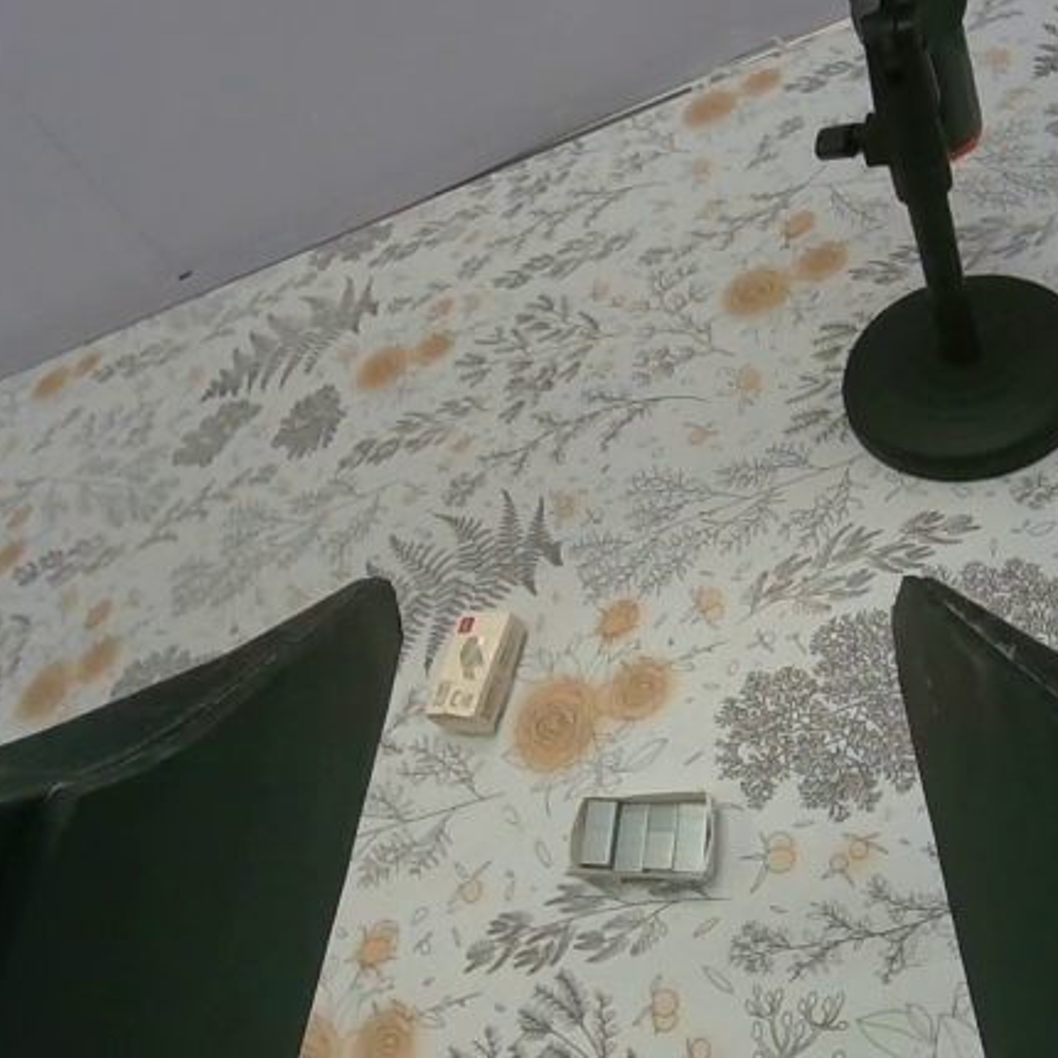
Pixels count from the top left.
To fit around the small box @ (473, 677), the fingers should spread 36 millimetres.
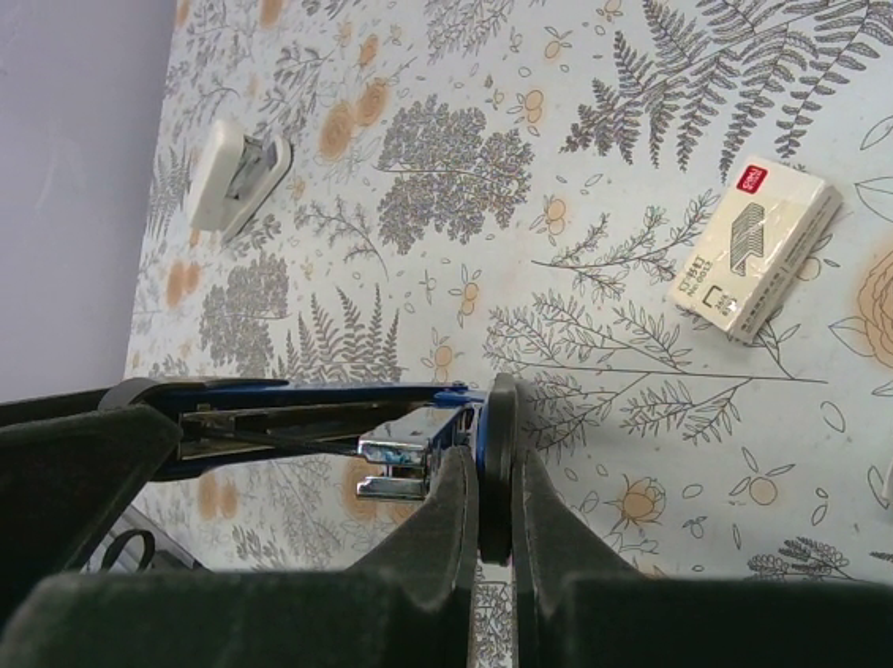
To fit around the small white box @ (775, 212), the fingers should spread 32 millimetres.
